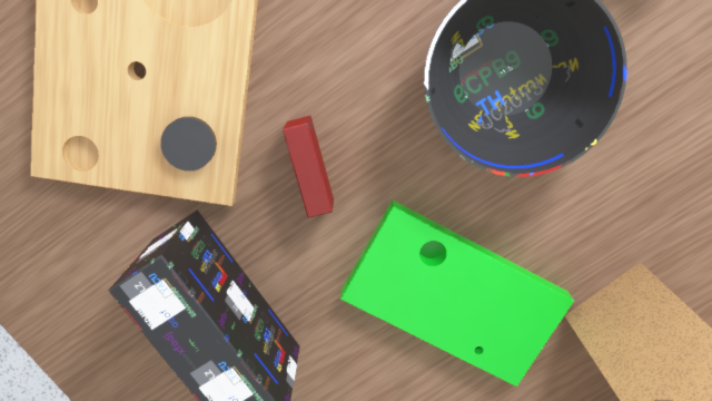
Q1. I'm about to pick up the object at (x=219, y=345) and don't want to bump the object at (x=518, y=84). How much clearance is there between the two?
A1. 14.3 centimetres

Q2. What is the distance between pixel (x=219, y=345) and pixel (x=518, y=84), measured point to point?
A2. 21.4 centimetres

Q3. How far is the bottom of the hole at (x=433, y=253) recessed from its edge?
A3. 1.3 centimetres

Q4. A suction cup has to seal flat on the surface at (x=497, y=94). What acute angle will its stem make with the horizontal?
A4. 90 degrees

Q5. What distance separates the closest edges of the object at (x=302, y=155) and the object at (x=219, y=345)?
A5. 5.7 centimetres

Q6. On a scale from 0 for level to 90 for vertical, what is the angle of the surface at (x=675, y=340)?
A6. 90 degrees

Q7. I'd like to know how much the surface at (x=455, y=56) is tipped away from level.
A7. 49 degrees

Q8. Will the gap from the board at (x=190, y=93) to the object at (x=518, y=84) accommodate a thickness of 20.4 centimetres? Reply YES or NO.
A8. NO

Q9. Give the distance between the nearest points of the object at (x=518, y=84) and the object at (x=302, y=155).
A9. 6.5 centimetres

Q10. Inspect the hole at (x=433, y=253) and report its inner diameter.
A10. 1.6 centimetres

